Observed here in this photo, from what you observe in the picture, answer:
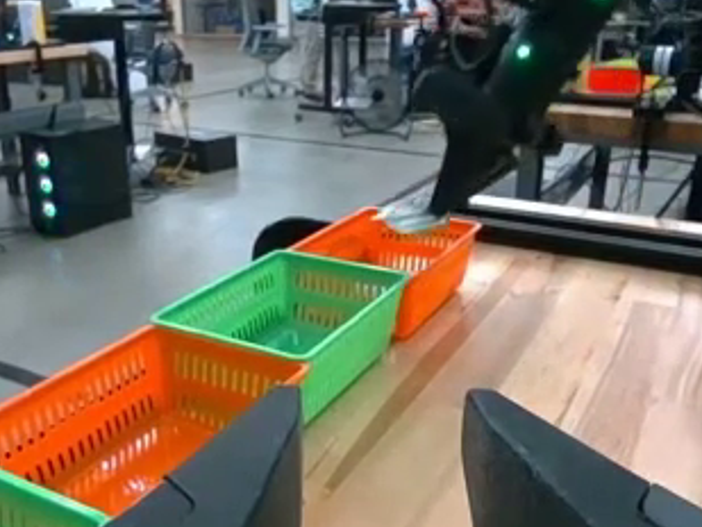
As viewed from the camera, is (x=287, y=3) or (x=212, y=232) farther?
(x=287, y=3)

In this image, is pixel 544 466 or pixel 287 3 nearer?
pixel 544 466

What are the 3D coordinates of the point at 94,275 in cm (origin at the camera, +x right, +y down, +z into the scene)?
(-103.0, 5.1, 291.3)

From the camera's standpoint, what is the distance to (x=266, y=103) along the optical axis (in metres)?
5.936

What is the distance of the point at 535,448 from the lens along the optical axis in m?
0.084

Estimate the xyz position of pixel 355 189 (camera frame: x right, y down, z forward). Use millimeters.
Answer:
(19, -411, 4181)

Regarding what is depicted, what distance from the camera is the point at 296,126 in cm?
559.6

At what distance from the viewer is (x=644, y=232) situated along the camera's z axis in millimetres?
765

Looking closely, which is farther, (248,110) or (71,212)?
(248,110)

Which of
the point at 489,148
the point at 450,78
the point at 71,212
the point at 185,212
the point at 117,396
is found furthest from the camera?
the point at 185,212

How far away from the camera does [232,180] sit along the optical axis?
4.363 meters

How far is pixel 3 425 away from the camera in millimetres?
345

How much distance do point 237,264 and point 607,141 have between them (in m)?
1.761

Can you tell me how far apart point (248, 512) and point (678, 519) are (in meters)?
0.040

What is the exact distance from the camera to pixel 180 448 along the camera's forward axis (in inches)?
16.37

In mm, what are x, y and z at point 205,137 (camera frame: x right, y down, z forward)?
(-891, -763, 4502)

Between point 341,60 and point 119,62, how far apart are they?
6.874 ft

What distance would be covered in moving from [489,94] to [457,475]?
25.3 centimetres

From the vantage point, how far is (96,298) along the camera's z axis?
2.711 meters

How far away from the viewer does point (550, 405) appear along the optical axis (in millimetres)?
467

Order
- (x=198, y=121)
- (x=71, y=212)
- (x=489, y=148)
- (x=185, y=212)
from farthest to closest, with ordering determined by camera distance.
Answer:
(x=198, y=121)
(x=185, y=212)
(x=71, y=212)
(x=489, y=148)

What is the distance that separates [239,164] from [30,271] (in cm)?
199.2

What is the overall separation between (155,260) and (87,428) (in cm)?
278.2
